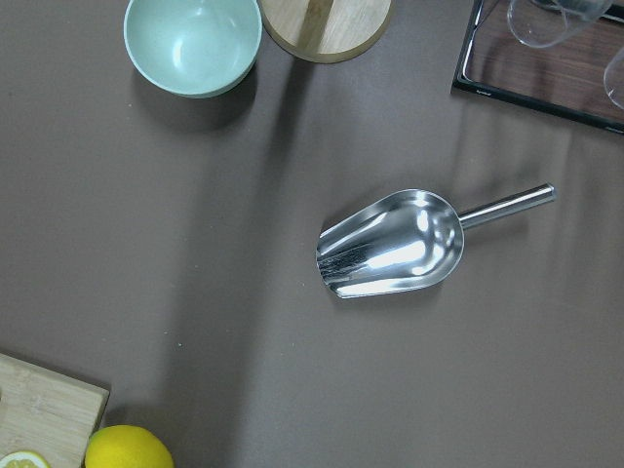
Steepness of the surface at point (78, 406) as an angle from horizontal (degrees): 0
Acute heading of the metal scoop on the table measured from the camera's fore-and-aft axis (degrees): 61
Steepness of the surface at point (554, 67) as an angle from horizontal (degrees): 1
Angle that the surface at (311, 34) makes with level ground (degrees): 3
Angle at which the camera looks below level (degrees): 86
